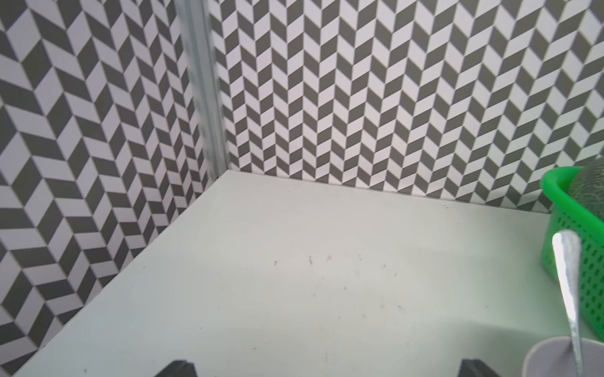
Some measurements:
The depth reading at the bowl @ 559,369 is 20.6 centimetres.
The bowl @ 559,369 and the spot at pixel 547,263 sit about 17.9 centimetres from each other.
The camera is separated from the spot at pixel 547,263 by 34.3 centimetres.
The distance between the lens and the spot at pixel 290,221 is 41.6 centimetres.
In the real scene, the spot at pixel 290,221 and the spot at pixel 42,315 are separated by 29.8 centimetres, point to point.
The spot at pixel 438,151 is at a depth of 46.7 centimetres.
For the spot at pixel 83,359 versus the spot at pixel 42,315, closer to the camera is the spot at pixel 83,359.
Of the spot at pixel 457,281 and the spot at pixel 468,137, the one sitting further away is the spot at pixel 468,137.
